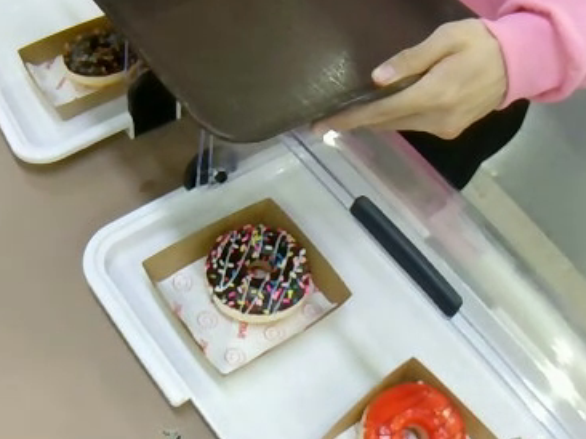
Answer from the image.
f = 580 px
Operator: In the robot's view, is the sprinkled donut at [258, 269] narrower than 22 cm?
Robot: Yes.
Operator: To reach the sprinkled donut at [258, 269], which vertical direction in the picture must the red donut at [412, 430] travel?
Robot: Up.
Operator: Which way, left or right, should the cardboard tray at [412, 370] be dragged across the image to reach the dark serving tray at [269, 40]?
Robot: Left.
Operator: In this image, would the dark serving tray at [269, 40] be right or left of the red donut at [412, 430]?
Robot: Left.
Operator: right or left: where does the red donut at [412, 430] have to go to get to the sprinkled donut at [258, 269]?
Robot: Left.
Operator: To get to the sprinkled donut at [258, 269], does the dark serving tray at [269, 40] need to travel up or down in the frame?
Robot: Down.
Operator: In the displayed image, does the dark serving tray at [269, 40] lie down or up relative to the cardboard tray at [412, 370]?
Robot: Up.
